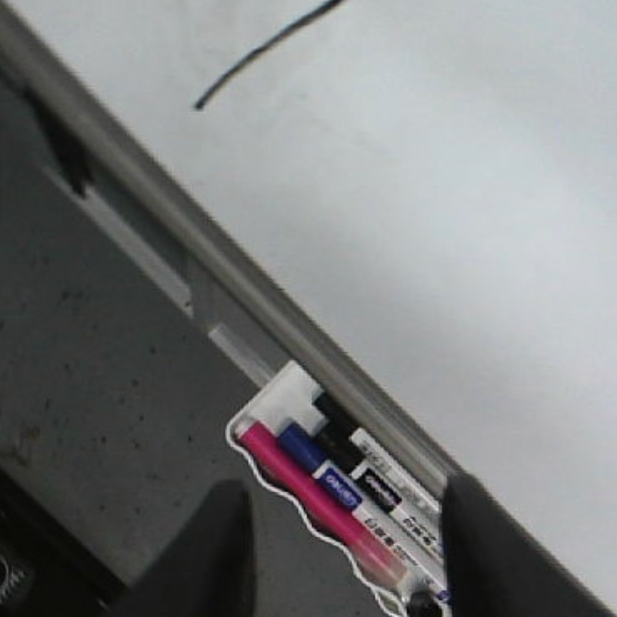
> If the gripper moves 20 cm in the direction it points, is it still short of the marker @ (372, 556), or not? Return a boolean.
True
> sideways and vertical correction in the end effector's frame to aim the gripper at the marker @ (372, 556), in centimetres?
1.4 cm to the right and 23.0 cm down.
